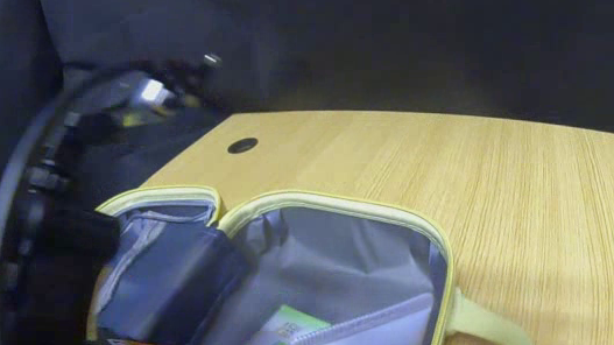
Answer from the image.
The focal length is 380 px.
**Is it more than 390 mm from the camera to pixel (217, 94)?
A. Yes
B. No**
A

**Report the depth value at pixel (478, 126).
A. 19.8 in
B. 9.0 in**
A

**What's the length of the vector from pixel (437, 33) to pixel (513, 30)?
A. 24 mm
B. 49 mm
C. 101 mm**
C

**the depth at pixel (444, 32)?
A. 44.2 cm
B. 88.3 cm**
A

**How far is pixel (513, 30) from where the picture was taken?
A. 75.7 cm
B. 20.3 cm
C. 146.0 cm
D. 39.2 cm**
D

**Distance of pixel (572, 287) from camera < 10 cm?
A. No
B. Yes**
A

